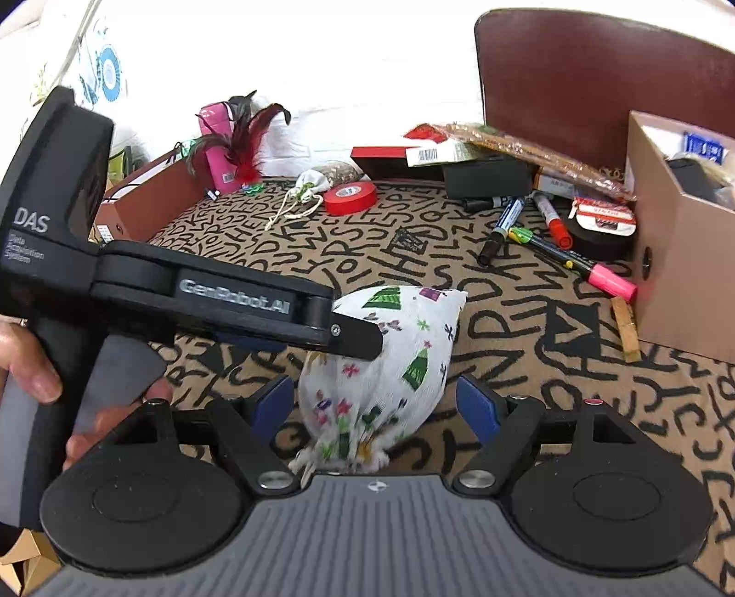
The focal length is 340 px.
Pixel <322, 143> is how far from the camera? around 0.570 m
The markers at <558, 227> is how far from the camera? around 0.285 m
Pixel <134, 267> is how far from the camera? around 0.087 m
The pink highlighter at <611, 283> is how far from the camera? around 0.235 m
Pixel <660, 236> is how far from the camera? around 0.170 m
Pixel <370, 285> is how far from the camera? around 0.313 m
